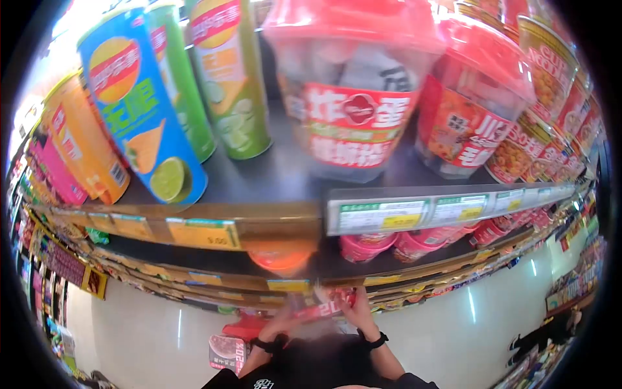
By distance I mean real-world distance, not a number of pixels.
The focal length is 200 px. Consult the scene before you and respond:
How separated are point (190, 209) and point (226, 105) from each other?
4.63 inches

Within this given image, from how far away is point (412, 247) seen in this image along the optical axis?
0.330 m

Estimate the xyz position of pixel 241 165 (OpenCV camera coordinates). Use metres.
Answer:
(-0.085, -0.032, 0.238)

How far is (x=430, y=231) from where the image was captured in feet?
0.897

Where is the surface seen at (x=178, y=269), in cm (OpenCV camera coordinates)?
(-32.0, 19.5, 38.2)

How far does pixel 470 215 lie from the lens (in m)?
0.174

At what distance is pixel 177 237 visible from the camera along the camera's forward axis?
19.1 centimetres

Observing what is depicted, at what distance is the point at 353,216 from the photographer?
0.167m

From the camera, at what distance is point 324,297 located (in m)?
0.462

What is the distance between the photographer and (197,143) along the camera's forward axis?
211 mm

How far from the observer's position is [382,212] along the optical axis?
0.164 m

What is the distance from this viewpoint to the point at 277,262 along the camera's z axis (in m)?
0.287

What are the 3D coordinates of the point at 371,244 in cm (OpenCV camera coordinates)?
(10.4, 9.0, 31.3)
